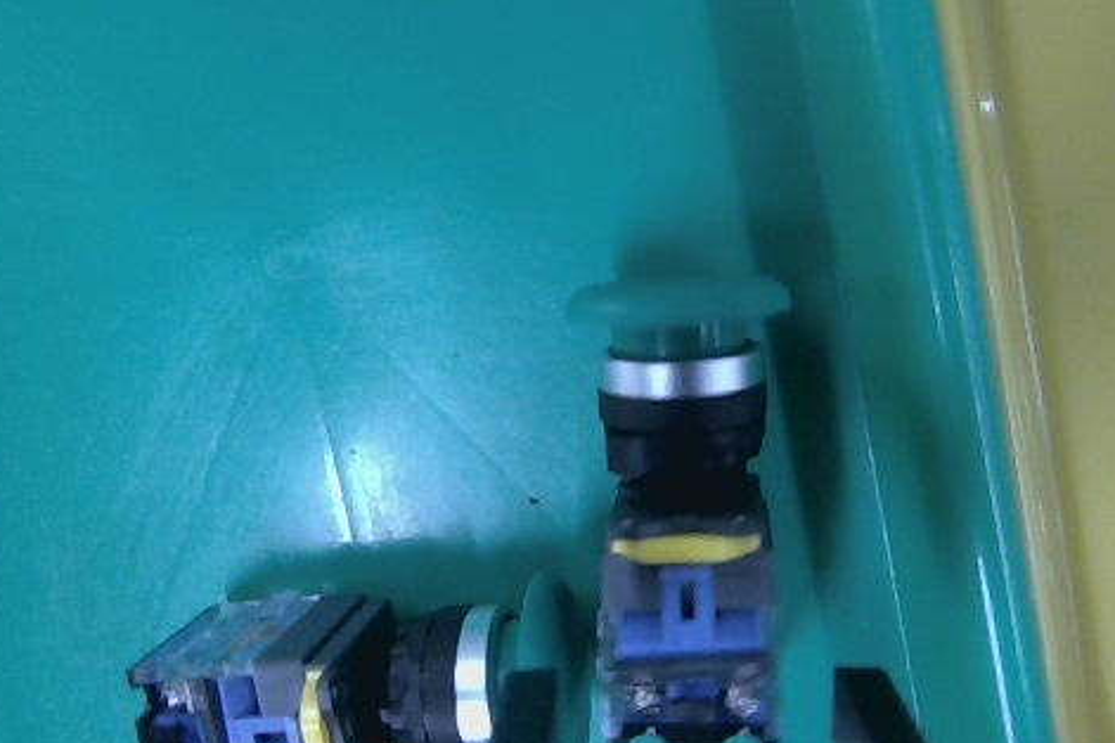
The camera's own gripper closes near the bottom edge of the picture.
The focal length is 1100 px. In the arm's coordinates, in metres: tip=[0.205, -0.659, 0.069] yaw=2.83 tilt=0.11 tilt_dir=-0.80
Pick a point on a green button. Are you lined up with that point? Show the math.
Green button: at (680, 531)
Going straight down, the gripper lands at: (698, 676)
Gap right in the image ~ -0.002 m
Gap up in the image ~ 0.026 m
Image right, in the arm's axes = (cos(yaw), sin(yaw)) = (cos(2.83), sin(2.83)) = (-0.952, 0.307)
Image up, in the arm's axes = (-sin(yaw), cos(yaw)) = (-0.307, -0.952)
Move = gap right * image right + gap up * image up = -0.002 * (-0.952, 0.307) + 0.026 * (-0.307, -0.952) = (-0.006, -0.025) m
Goal = tip + move = (0.205, -0.659) + (-0.006, -0.025) = (0.199, -0.684) m
Length of the move = sqrt((-0.006)**2 + (-0.025)**2) = 0.026 m
Lined up (within 0.02 m)? 0.026 >= 0.02, so no
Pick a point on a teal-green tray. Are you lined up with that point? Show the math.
Teal-green tray: at (207, 53)
Going straight down, the gripper lands at: (698, 676)
Gap right in the image ~ -0.096 m
Gap up in the image ~ 0.113 m
Image right, in the arm's axes = (cos(yaw), sin(yaw)) = (cos(2.83), sin(2.83)) = (-0.952, 0.307)
Image up, in the arm's axes = (-sin(yaw), cos(yaw)) = (-0.307, -0.952)
Move = gap right * image right + gap up * image up = -0.096 * (-0.952, 0.307) + 0.113 * (-0.307, -0.952) = (0.057, -0.137) m
Goal = tip + move = (0.205, -0.659) + (0.057, -0.137) = (0.262, -0.796) m
Length of the move = sqrt(0.057**2 + (-0.137)**2) = 0.148 m
Lined up (within 0.02 m)? 0.148 >= 0.02, so no
